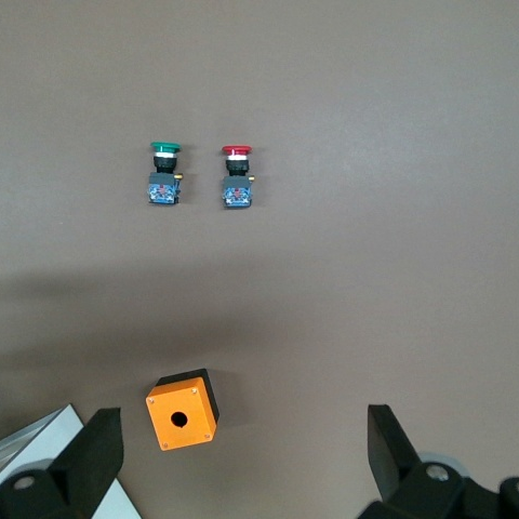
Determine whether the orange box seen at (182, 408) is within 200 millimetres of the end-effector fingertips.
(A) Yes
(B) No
B
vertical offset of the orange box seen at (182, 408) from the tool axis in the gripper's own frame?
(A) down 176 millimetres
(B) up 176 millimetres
A
